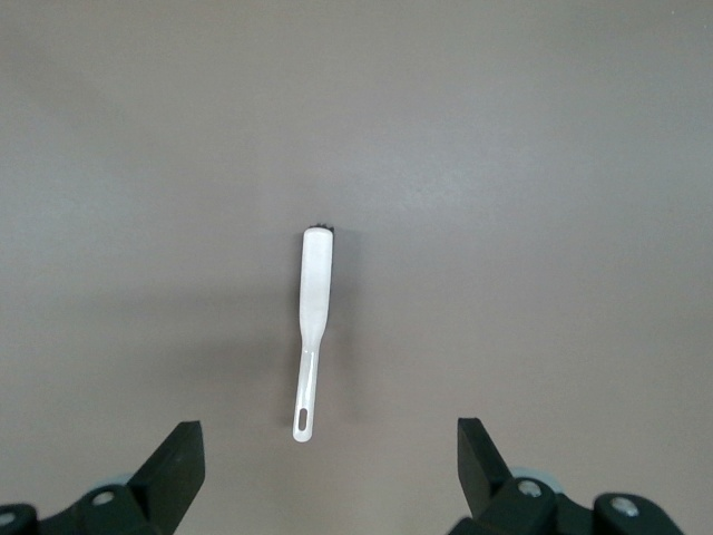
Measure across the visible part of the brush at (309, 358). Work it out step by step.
Physical size ≈ 27.3 cm
Edges: (304, 442), (319, 227)
Size in the image = √((319 − 304)² + (442 − 227)²) = 216 px
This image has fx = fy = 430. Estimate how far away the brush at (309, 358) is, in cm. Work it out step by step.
Depth = focal length × physical size / size in the image = 430 × 27.3 / 216 = 54.3 cm
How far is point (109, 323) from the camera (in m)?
0.61
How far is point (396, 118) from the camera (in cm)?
58.1
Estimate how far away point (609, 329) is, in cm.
61.2
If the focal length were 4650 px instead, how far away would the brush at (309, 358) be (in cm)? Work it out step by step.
Depth = focal length × physical size / size in the image = 4650 × 27.3 / 216 = 587.7 cm
